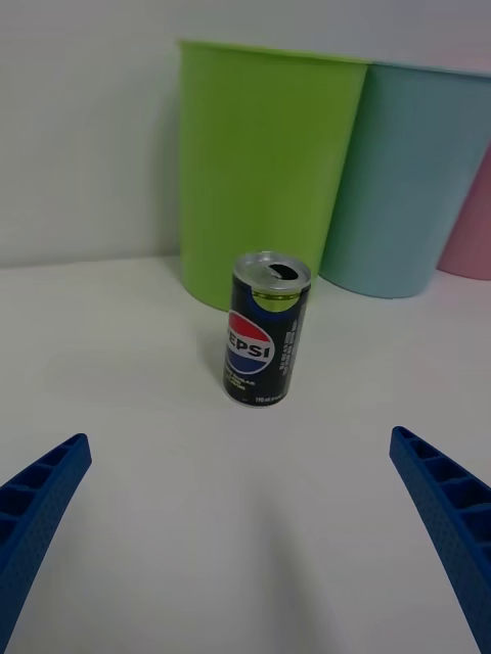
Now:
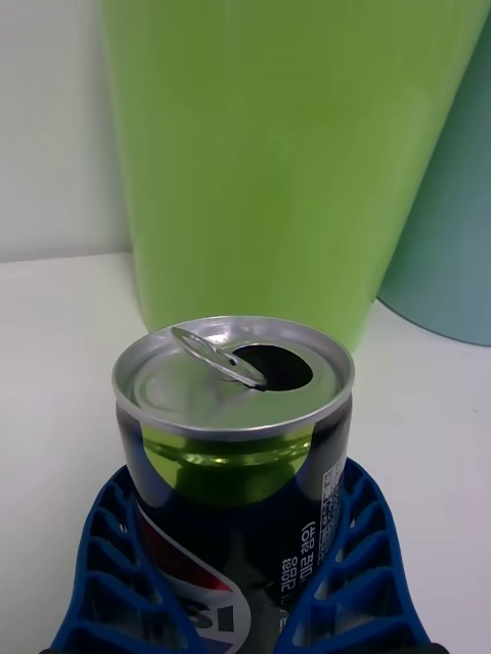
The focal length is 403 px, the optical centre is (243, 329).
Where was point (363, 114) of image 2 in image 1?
[301, 173]
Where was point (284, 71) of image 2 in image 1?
[269, 158]
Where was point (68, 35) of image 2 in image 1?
[144, 132]
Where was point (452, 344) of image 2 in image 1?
[365, 298]
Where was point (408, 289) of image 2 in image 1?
[338, 267]
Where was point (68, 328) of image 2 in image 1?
[141, 293]
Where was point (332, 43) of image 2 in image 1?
[287, 148]
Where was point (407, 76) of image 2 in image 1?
[317, 159]
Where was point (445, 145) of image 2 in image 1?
[346, 186]
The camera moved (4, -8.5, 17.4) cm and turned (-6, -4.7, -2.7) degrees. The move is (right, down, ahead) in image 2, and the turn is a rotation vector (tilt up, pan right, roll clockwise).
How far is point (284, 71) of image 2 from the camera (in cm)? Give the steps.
Same point in image 1: (269, 158)
Lens distortion: small
With the camera's turn undone = (269, 158) rotated by (6, 4.7, 2.7) degrees = (314, 106)
Disparity in y = 106 - 71 = 35 px
Pixels from centre = 106 - 329 = -223 px
Depth = (focal length × move down - pixels from centre × move ahead) / disparity = (403 × (-8.5) - (-223) × 17.4) / 35 = (-3425.5 - (-3880.2)) / 35 = 454.7 / 35 = 13.0 cm
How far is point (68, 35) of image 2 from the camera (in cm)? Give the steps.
Same point in image 1: (144, 132)
Lens distortion: small
With the camera's turn undone = (144, 132) rotated by (6, 4.7, 2.7) degrees = (184, 77)
Disparity in x = 184 - 68 = 116 px
Pixels from centre = 184 - 243 = -59 px
Depth = (focal length × move right - pixels from centre × move ahead) / disparity = (403 × 4 - (-59) × 17.4) / 116 = (1612 - (-1026.6)) / 116 = 2638.6 / 116 = 22.7 cm
